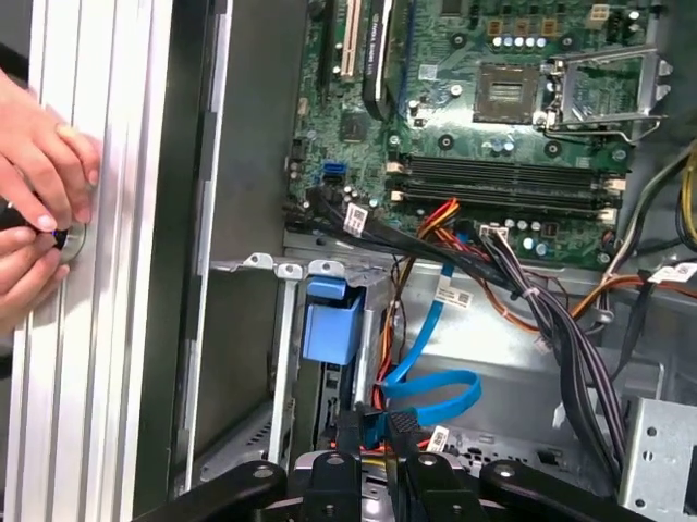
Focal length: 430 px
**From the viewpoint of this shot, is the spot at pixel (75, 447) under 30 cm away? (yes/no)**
no

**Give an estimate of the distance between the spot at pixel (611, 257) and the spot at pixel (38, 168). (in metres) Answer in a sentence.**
The straight-line distance between the spot at pixel (611, 257) and the spot at pixel (38, 168) is 0.447 m.

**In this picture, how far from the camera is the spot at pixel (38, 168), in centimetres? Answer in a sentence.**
The camera is separated from the spot at pixel (38, 168) by 35.3 cm.

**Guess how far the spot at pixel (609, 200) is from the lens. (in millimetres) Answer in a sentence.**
From the lens, the spot at pixel (609, 200) is about 285 mm away.

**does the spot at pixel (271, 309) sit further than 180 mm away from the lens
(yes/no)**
yes

